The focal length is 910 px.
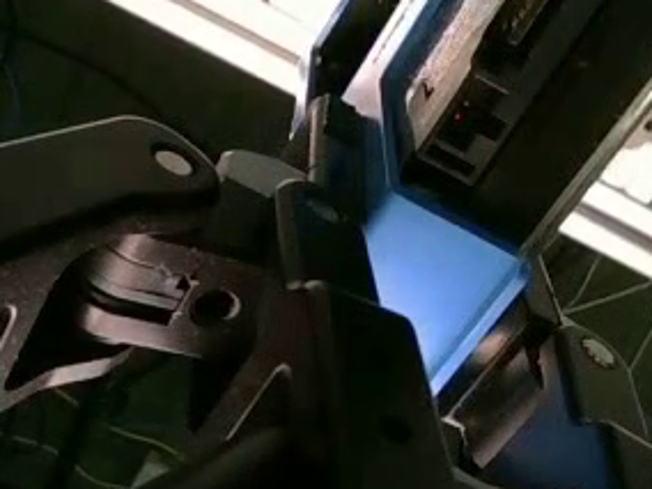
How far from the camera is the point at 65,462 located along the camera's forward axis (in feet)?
5.268

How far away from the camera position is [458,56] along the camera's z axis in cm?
13.6

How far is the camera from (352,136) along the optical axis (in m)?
0.150

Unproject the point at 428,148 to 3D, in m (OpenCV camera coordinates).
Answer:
(0.015, -0.014, 0.134)

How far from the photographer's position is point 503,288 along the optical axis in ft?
0.438

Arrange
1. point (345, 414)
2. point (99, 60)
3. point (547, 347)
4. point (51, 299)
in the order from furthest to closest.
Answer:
point (99, 60) → point (547, 347) → point (51, 299) → point (345, 414)

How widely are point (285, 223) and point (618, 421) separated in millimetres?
49

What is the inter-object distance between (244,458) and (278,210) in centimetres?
4.1

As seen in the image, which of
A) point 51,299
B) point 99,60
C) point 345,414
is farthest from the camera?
point 99,60

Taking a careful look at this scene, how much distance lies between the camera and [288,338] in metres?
0.096

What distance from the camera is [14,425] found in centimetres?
161.4

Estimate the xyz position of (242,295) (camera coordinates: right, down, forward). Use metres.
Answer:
(-0.010, 0.006, 0.113)

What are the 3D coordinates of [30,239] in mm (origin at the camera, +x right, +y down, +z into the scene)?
(-29, 0, 89)

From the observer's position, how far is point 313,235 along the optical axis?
0.111 meters

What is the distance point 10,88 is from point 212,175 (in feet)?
4.402

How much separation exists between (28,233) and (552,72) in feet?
0.249

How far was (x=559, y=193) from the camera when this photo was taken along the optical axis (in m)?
0.133

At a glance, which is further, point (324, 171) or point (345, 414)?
point (324, 171)

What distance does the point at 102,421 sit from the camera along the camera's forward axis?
62.74 inches

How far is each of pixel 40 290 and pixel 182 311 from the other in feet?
0.065

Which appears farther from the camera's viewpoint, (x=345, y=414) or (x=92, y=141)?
(x=92, y=141)

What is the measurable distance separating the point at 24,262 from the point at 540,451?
0.066 meters

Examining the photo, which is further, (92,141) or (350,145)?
(350,145)
